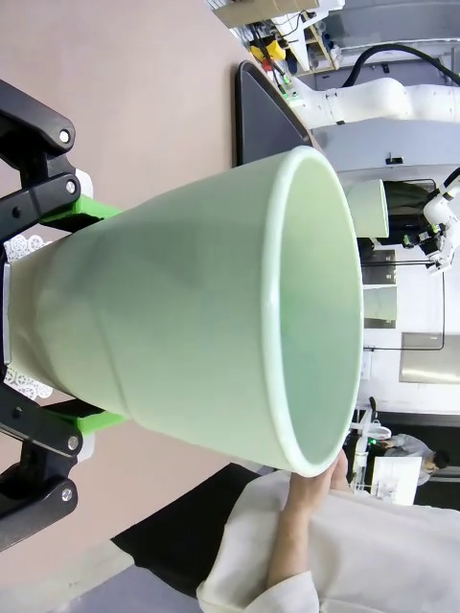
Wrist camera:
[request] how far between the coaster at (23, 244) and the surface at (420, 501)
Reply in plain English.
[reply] Between the coaster at (23, 244) and the surface at (420, 501), the distance is 5.29 metres.
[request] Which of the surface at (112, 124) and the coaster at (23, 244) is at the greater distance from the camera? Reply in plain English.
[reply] In this photo, of the surface at (112, 124) and the coaster at (23, 244), the more distant one is the surface at (112, 124).
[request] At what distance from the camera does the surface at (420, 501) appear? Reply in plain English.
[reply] The distance between the lens and the surface at (420, 501) is 3.69 metres.
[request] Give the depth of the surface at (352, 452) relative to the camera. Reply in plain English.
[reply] The camera depth at the surface at (352, 452) is 2.60 metres.
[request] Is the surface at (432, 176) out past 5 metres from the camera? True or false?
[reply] false
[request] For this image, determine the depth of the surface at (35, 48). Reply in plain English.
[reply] The depth of the surface at (35, 48) is 0.16 metres.
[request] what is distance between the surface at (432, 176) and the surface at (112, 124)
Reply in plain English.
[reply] The actual distance between the surface at (432, 176) and the surface at (112, 124) is close to 4.46 metres.
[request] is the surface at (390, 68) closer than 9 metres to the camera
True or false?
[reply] true
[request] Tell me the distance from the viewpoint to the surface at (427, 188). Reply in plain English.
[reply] The surface at (427, 188) sits 3.55 metres from the camera.
